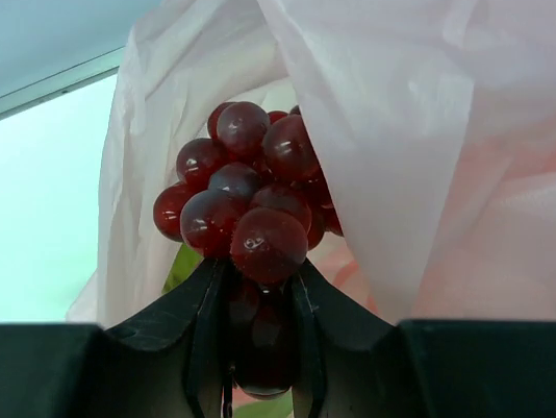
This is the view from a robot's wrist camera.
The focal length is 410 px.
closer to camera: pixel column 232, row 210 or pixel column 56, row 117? The closer one is pixel column 232, row 210.
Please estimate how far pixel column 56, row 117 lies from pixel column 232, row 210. ~0.390 meters
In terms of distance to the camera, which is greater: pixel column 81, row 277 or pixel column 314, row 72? Pixel column 81, row 277.
